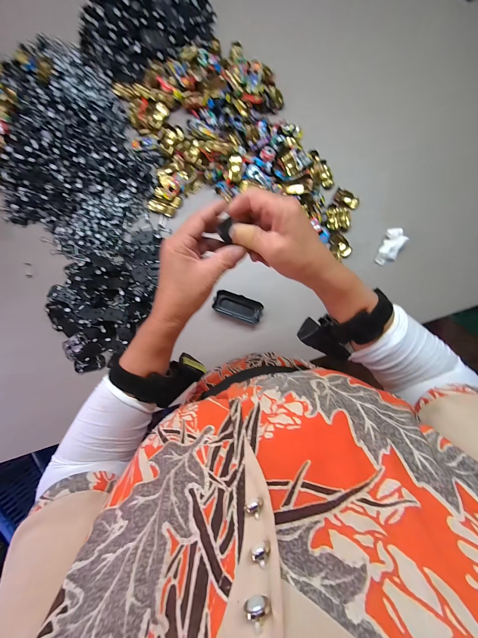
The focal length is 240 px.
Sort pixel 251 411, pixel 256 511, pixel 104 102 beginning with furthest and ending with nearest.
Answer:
pixel 104 102, pixel 251 411, pixel 256 511

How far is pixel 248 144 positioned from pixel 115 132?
1.017 ft

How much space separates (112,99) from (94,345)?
0.57 meters

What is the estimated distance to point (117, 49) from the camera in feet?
1.79

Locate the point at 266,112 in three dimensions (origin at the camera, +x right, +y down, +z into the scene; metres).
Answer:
(0.067, -0.508, 0.583)

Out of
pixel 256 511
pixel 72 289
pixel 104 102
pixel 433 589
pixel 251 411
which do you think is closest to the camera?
pixel 433 589

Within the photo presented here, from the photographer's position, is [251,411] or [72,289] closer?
[251,411]

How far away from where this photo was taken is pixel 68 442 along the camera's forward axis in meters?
0.26

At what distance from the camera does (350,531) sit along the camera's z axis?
131 millimetres

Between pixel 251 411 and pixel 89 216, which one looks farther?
pixel 89 216

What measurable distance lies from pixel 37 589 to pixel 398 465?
10.78 inches

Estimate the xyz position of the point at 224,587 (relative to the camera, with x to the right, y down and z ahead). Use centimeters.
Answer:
(-0.8, 14.0, 12.4)

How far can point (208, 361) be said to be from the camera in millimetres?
528

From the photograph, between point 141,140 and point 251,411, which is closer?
point 251,411

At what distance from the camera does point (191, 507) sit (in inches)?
6.36

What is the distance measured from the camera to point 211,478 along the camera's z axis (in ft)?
0.58

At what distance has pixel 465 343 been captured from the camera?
1.44 meters

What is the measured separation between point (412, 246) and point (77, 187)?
1136 mm

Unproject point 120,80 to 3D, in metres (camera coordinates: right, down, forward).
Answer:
(-0.279, -0.561, 0.560)

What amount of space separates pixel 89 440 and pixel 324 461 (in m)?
0.24

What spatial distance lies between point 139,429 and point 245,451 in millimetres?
159

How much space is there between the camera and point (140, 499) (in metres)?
0.18

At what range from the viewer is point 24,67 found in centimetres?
52.7
